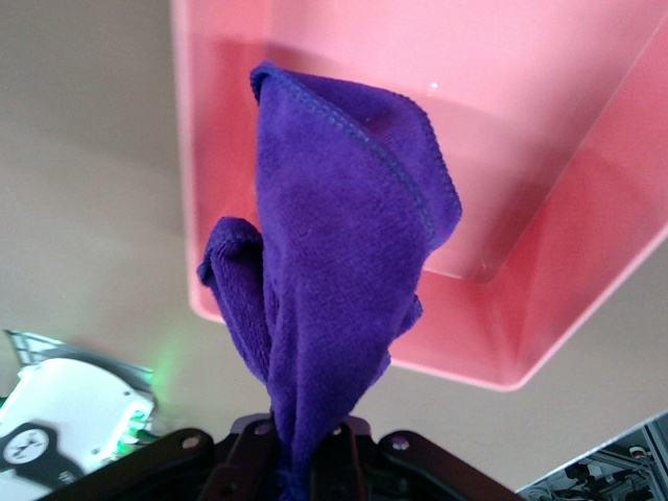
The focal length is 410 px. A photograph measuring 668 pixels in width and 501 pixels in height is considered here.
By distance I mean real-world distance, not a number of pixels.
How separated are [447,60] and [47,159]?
0.336 metres

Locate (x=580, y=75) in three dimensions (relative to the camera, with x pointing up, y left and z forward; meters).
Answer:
(0.109, -0.151, 0.248)

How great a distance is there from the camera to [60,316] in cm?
50.0

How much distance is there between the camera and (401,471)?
0.102 meters

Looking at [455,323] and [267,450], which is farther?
[455,323]

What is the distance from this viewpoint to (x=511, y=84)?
256 millimetres

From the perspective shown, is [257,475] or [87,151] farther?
[87,151]

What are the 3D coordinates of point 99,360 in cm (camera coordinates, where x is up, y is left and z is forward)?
(-15.1, 33.0, 55.8)

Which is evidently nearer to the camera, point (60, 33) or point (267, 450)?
point (267, 450)

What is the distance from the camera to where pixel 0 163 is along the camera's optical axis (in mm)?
356

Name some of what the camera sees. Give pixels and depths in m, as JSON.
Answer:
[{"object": "cloth", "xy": [334, 261], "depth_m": 0.123}, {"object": "pink bin", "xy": [564, 209], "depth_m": 0.279}]

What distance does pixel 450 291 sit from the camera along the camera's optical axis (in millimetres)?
355

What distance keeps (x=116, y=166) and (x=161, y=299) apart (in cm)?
16.5

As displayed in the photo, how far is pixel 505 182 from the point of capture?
0.300 meters

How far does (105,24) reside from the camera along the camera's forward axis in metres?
0.268

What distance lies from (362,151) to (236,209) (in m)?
0.180

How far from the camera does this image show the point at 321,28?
0.249 m

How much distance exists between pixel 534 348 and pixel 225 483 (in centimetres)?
24.0
